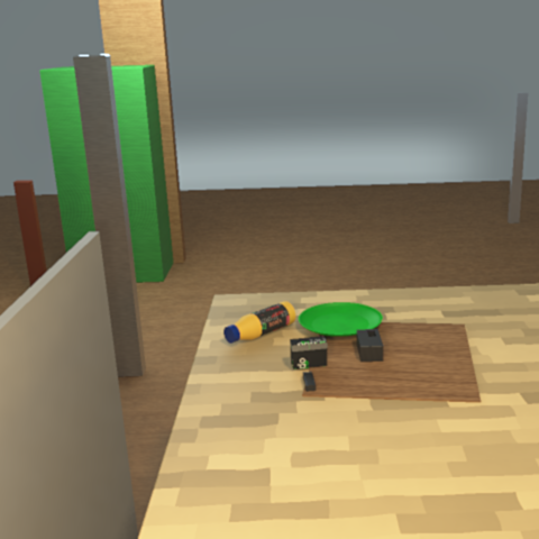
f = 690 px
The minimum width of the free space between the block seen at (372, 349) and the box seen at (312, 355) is 2.1 inches.
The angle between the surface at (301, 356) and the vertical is 0°.
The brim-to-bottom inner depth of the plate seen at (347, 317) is 0.5 inches.
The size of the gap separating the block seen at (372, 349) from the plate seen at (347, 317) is 0.5 inches.
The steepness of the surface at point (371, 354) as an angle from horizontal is 90°.
